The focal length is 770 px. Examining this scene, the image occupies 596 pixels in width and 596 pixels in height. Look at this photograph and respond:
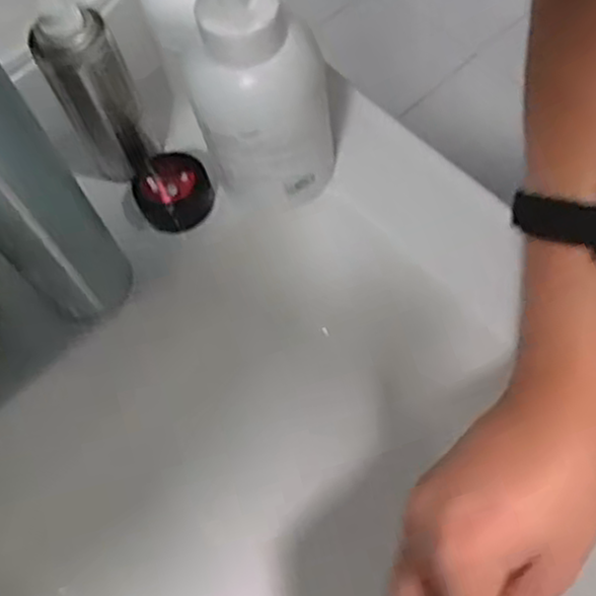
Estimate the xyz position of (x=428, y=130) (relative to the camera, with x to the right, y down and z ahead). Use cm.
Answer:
(25.8, -33.2, 147.5)

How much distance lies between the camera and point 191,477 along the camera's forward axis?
52.7 centimetres

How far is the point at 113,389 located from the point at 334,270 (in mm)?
159

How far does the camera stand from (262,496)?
53.9 cm

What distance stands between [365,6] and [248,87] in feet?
4.234

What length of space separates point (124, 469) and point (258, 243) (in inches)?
6.46

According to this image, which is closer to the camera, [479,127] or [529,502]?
[529,502]

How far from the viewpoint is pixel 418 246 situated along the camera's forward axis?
0.518 metres

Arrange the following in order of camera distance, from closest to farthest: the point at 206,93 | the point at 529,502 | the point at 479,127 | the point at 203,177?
the point at 529,502 → the point at 206,93 → the point at 203,177 → the point at 479,127

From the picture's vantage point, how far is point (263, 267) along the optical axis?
1.694 feet

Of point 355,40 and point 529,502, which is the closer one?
point 529,502

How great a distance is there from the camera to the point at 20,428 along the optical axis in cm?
48.4

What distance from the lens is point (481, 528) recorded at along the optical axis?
0.339m

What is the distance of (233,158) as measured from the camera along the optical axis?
0.447 m

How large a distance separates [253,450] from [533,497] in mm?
236

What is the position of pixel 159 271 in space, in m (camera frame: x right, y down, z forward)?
(-0.087, -0.019, 0.502)

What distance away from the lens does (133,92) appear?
484mm

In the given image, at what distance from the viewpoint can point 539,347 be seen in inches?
13.98

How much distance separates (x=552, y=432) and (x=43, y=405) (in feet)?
0.989

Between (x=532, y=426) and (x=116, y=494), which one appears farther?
(x=116, y=494)

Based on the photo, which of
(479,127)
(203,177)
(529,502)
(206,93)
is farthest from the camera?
(479,127)

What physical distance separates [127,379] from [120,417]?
0.024 meters

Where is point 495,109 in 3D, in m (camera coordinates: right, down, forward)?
(0.394, -0.376, 1.474)
